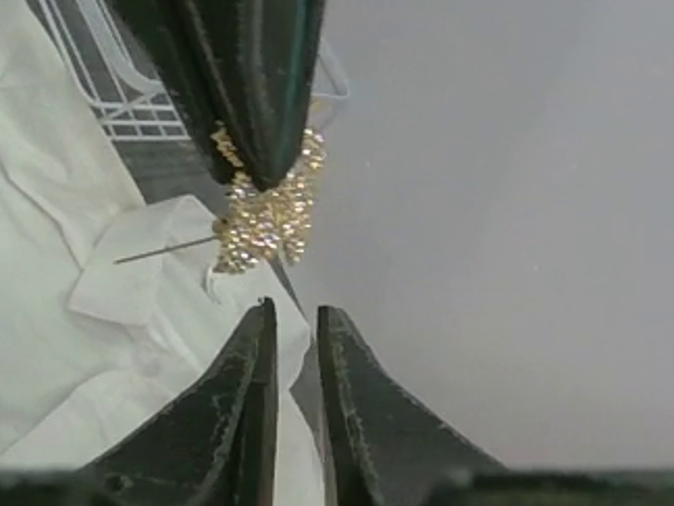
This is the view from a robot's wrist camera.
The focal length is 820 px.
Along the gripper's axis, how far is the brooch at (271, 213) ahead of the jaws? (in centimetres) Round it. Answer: around 2 centimetres
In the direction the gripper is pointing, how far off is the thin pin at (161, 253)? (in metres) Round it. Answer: around 0.24 metres
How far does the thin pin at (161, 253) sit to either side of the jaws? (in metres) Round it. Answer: left 0.09 metres
